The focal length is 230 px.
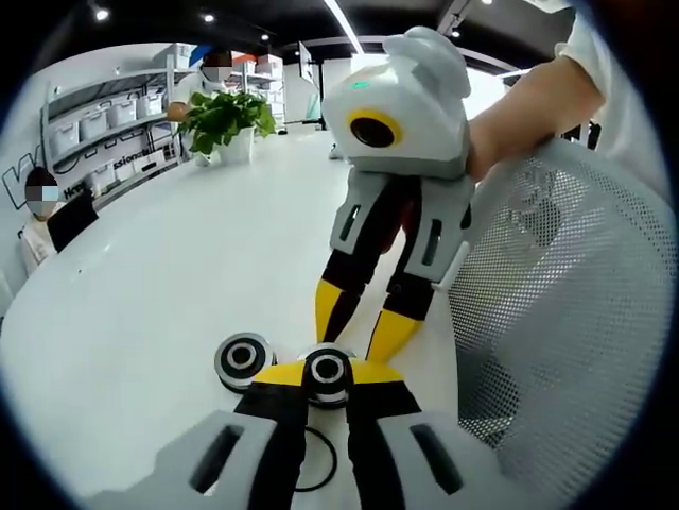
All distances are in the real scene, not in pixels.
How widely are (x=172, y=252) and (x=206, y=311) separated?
5.80 inches

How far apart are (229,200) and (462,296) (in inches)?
16.59

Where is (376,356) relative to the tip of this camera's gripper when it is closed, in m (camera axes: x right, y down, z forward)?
(0.020, -0.001, 0.005)

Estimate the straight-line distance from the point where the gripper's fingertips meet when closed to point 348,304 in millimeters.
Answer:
44

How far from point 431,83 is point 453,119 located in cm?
2.1

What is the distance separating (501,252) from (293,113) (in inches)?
229.00

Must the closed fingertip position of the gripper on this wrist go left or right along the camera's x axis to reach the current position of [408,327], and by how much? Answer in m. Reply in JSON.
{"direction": "right", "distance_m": 0.037}

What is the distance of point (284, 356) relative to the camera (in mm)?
147

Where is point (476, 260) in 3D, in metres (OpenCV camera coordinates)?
(0.154, 0.003, 0.209)

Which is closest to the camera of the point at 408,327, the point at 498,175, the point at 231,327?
the point at 408,327

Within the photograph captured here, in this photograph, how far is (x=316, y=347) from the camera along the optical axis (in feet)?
0.450

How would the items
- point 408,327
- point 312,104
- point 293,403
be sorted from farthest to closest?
point 312,104, point 408,327, point 293,403

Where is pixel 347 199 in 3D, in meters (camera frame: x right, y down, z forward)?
(0.009, -0.042, 0.157)

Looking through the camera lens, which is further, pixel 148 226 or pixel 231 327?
pixel 148 226

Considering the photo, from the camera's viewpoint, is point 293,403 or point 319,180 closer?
point 293,403

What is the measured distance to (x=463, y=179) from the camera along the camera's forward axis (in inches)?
4.22

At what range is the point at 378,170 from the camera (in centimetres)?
13.7

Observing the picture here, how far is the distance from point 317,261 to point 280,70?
507.1 cm

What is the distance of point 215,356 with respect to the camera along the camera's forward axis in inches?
4.89

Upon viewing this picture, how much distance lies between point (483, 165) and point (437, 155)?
0.281 feet

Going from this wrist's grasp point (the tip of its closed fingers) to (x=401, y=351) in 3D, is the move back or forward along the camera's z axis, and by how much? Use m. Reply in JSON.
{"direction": "forward", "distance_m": 0.034}

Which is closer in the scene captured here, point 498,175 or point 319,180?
point 498,175

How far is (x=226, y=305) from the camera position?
0.606 feet

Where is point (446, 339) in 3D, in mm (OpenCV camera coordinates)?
(88, 64, 153)

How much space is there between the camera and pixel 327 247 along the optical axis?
25.7 centimetres

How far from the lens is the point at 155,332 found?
0.152m

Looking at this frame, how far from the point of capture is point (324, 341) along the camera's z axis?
0.483 feet
